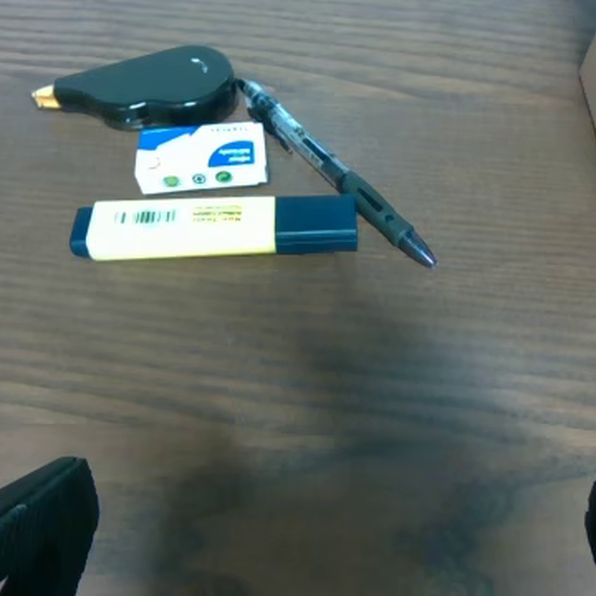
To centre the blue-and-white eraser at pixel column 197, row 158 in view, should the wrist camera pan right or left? left
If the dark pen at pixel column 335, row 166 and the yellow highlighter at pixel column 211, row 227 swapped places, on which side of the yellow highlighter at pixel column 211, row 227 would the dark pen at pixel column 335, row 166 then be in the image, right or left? left
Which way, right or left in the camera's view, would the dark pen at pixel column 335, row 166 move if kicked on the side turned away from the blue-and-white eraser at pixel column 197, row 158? left
